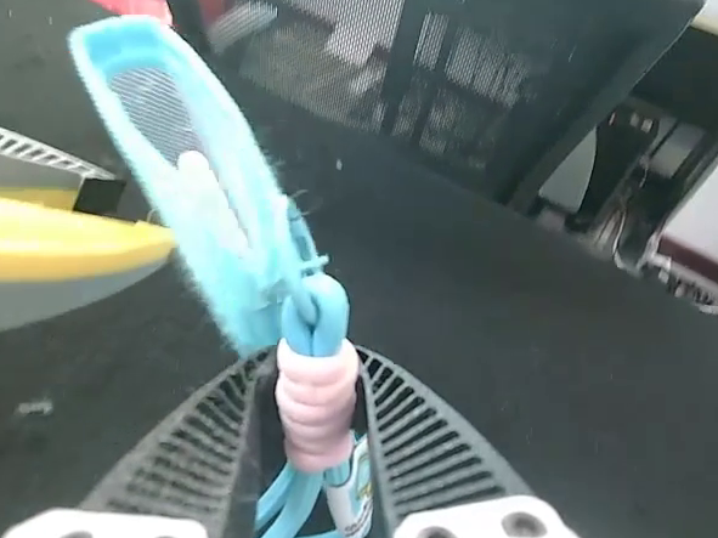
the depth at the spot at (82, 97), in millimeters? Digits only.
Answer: 471
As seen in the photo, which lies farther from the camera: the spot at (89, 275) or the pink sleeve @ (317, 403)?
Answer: spot at (89, 275)
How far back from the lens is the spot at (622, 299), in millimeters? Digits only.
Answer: 426
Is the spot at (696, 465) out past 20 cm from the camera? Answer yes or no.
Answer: Yes.
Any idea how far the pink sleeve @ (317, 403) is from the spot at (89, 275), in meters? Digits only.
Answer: 0.070
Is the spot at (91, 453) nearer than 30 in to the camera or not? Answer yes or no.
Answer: Yes.
